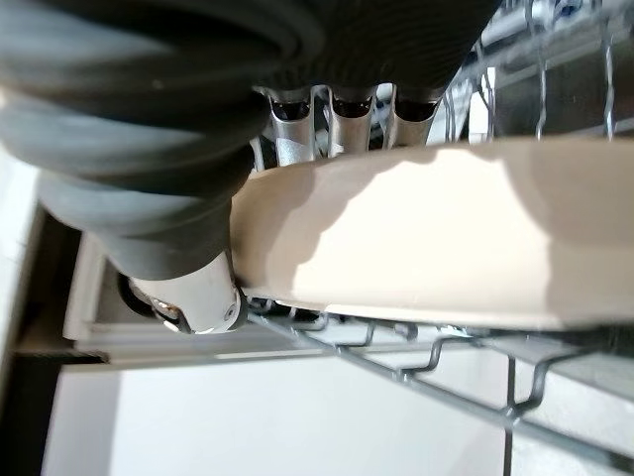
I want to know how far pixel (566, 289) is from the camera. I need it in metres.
The depth is 0.087 metres.
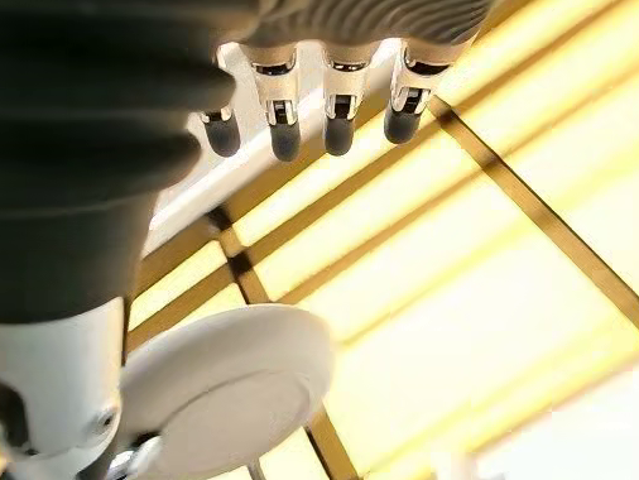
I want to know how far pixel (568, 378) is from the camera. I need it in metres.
The depth is 0.822 metres.
